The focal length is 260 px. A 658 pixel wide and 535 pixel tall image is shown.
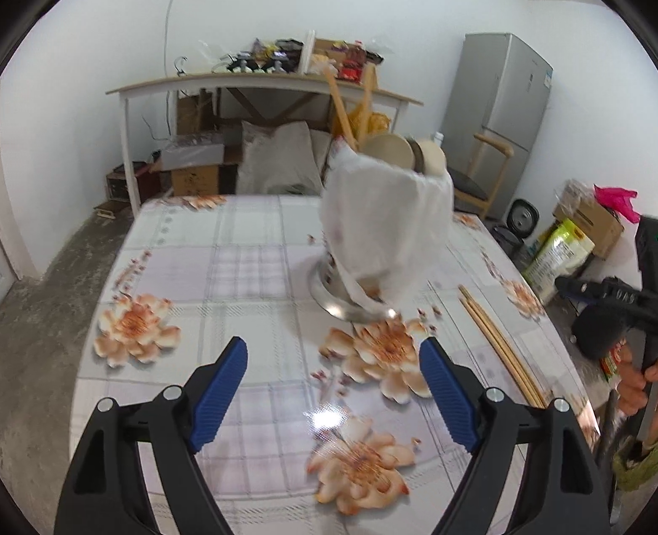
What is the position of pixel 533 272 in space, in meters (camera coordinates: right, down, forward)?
(1.269, 0.021, 1.243)

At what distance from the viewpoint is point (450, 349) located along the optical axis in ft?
0.88

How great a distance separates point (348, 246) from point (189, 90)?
70.07 inches

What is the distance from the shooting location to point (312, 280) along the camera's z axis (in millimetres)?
308

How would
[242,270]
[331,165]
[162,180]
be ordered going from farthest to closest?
[162,180] → [242,270] → [331,165]

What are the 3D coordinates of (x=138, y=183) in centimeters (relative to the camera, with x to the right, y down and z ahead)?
(-110.0, -49.9, 114.4)

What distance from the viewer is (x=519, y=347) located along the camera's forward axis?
28.2cm

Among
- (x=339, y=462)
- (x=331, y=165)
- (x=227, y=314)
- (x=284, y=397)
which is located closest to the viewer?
(x=339, y=462)

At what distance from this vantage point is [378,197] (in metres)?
0.19

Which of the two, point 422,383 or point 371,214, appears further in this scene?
point 422,383

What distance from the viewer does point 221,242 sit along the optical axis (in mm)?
338

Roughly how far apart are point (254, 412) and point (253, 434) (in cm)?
2.0

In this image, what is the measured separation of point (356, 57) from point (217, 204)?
117.4 centimetres

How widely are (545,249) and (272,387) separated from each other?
1.70m

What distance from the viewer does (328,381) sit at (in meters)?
0.22

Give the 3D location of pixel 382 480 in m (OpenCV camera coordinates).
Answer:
(0.042, 0.167, 0.149)

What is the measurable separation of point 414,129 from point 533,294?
6.795 feet

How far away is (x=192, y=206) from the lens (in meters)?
0.38

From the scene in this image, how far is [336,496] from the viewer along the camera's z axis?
0.447ft

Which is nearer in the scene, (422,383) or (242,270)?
(422,383)

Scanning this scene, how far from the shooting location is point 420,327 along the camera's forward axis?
0.938 ft

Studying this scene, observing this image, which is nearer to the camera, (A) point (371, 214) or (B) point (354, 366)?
(A) point (371, 214)

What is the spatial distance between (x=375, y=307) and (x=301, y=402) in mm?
113
